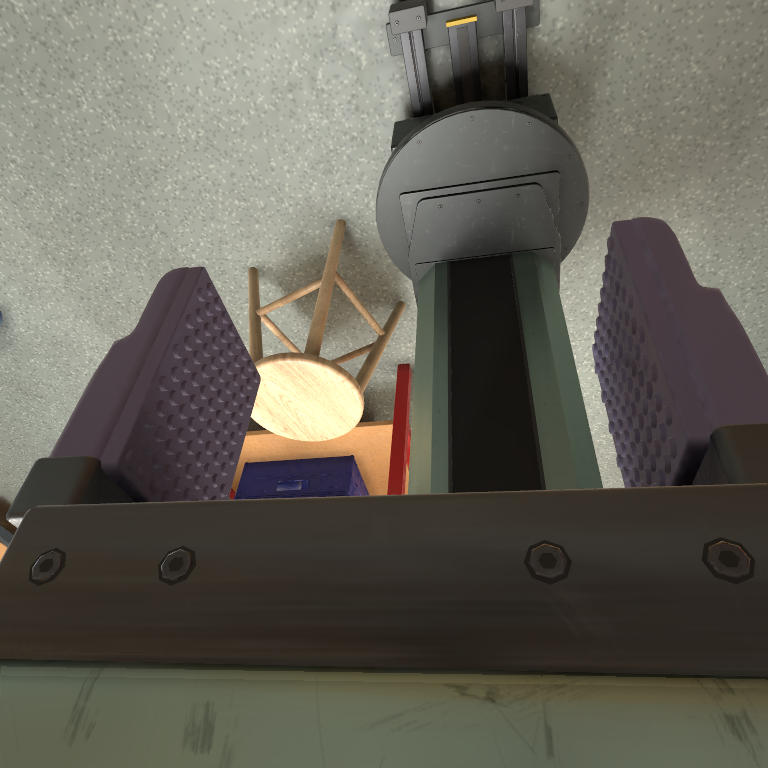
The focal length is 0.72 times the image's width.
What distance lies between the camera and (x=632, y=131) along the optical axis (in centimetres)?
125.7

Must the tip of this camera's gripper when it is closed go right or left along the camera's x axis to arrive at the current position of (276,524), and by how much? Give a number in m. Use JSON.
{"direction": "left", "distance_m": 0.019}

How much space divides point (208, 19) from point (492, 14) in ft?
1.886

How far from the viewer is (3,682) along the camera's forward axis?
0.062 m

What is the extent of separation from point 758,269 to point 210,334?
1729 mm

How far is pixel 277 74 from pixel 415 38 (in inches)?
12.28

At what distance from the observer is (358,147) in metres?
1.329

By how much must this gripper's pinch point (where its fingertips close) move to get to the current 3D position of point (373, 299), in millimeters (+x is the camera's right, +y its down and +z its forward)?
(-36, -230, 1523)

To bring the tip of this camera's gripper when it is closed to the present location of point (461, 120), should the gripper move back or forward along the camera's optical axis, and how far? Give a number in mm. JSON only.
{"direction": "forward", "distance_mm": 905}

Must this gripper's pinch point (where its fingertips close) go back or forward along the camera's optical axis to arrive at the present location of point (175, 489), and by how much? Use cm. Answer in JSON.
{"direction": "back", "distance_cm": 2.4}

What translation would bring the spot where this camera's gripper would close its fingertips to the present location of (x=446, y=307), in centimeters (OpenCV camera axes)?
(11.9, -13.6, 99.6)

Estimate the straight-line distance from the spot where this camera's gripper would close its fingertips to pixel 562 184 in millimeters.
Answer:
1103

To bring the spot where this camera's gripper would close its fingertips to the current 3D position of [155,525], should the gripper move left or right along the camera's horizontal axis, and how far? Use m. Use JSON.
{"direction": "left", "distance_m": 0.035}

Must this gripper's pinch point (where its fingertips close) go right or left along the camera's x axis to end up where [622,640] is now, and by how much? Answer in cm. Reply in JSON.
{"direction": "right", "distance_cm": 1.7}

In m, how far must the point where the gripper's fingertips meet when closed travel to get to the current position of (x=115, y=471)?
0.070

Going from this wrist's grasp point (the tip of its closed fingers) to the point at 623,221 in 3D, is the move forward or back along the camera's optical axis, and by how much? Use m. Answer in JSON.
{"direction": "back", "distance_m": 0.023}

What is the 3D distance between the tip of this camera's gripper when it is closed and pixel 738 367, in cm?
6.9

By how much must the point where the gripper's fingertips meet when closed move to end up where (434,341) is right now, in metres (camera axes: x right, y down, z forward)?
(0.089, -0.063, 0.934)

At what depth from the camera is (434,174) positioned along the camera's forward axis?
1113 mm

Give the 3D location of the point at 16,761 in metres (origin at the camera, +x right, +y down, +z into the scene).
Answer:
(-0.036, 0.037, 0.056)
